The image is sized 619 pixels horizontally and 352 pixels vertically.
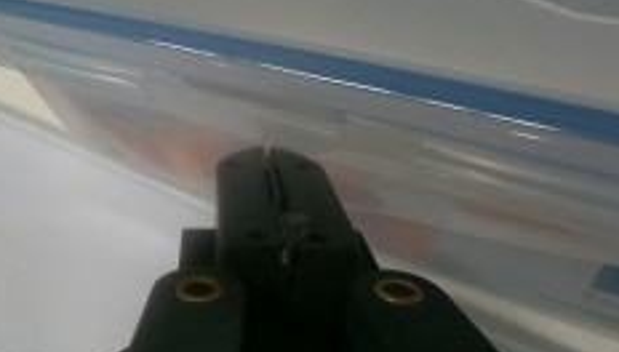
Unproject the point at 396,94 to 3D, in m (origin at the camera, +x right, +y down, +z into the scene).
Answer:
(0.011, -0.011, 0.081)

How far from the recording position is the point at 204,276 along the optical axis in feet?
0.253

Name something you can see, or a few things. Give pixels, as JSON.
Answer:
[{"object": "box", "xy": [444, 1]}]

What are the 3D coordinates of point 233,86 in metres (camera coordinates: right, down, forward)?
(-0.013, -0.015, 0.094)

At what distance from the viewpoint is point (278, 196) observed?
0.311 feet

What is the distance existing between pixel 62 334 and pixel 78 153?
67mm

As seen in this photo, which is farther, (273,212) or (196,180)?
(196,180)

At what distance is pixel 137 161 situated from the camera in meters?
0.178

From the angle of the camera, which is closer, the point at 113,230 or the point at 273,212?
the point at 273,212

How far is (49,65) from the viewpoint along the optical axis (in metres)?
0.128

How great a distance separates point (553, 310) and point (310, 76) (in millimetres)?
75

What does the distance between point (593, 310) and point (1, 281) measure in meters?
0.160

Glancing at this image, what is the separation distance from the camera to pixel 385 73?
8.3cm

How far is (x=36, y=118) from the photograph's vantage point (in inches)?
7.74

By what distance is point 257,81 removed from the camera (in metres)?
0.091

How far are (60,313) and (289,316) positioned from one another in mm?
109

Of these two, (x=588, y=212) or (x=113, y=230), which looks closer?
(x=588, y=212)

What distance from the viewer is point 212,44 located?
9.0 centimetres
